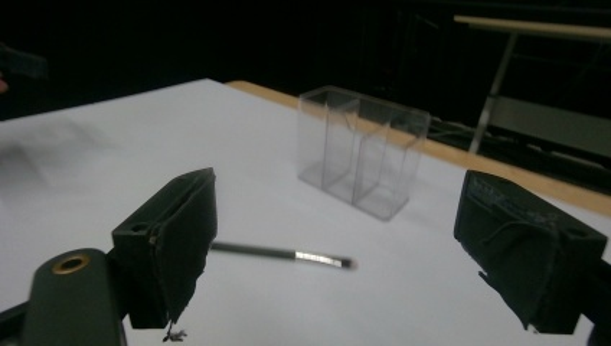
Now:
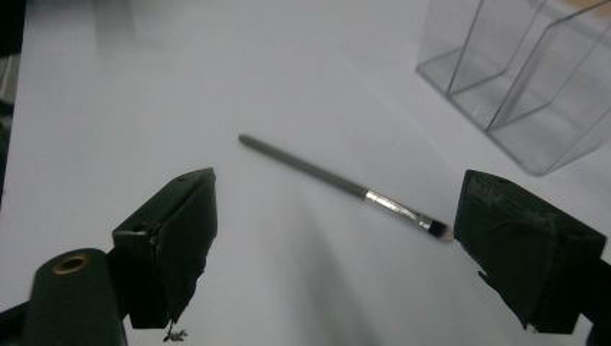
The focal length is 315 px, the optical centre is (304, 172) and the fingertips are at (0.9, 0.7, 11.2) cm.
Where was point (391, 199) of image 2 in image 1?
[311, 252]
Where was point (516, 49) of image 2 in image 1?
[350, 158]
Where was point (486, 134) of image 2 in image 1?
[353, 205]
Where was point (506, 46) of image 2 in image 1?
[345, 158]
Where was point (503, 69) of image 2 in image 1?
[347, 170]
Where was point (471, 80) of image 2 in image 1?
[332, 178]
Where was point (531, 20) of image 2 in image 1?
[352, 141]
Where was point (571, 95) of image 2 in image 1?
[386, 177]
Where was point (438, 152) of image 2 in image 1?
[329, 221]
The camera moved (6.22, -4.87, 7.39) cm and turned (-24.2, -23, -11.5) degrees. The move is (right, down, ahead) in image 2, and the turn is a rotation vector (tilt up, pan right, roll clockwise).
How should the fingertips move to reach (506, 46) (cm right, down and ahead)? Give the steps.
Match in image 1: (345, 158)
Lens distortion: small, but the shift is too small to rely on once the turn is undone
Depth by eye ≈ 17.4 cm
Right of the camera = (x - centre x) * depth / focal length = (506 - 304) * 17.4 / 315 = 11.2 cm
Down from the camera = (y - centre y) * depth / focal length = (46 - 172) * 17.4 / 315 = -7.0 cm
From the fingertips = (right, down, depth) - fingertips = (11.2, -7.0, 17.4) - (0.9, 0.7, 11.2) = (10.3, -7.7, 6.2) cm
Is that point where the fingertips would close? no
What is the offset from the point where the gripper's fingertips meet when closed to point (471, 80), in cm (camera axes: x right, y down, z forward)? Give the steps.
Match in image 1: (332, 178)
Lens distortion: small
With the camera's turn undone = (332, 178) rotated by (24.2, 23, 11.5) degrees = (496, 50)
Disparity in y = 50 - 80 = -30 px
Pixels from centre = 50 - 172 = -122 px
Depth = (focal length * move down - pixels from centre * move ahead) / disparity = (315 * (-4.87) - (-122) * 7.39) / (-30) = (-1534.05 - (-901.58)) / (-30) = -632.47 / (-30) = 21.1 cm
Right of the camera ≈ 11.3 cm
Down from the camera ≈ -6.3 cm
From the fingertips = (right, down, depth) - fingertips = (11.3, -6.3, 21.1) - (0.9, 0.7, 11.2) = (10.4, -7.0, 9.9) cm
Is that point where the fingertips would close? no
